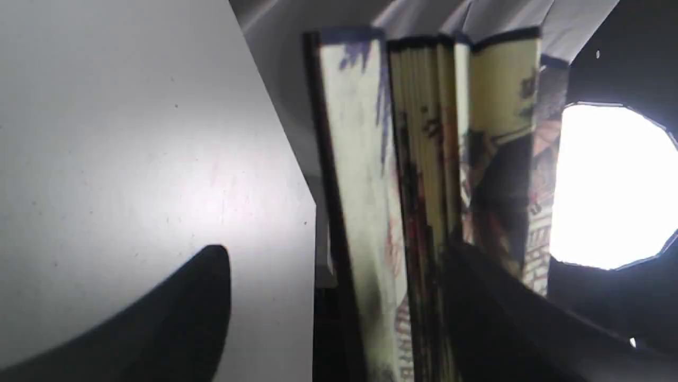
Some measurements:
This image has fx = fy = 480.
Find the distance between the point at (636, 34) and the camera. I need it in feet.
10.8
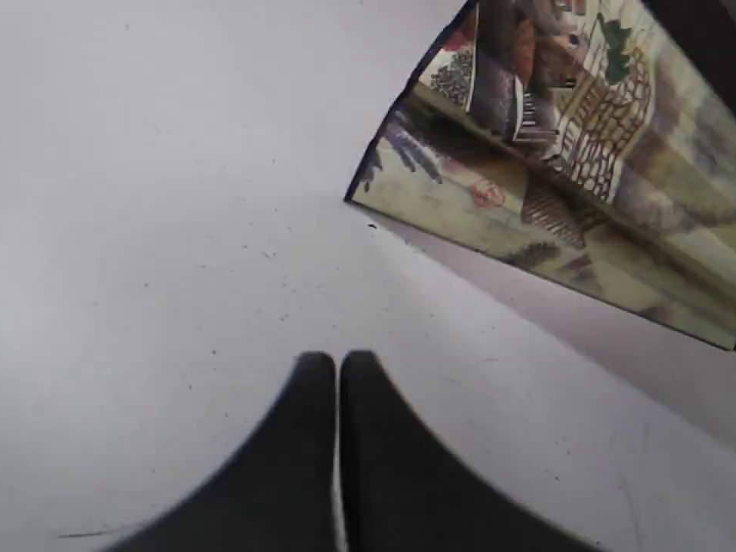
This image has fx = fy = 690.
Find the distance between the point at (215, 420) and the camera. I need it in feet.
0.8
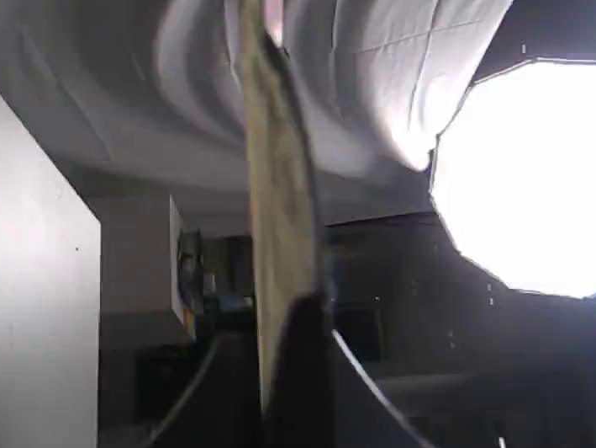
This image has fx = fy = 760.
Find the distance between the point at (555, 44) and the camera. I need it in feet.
13.7
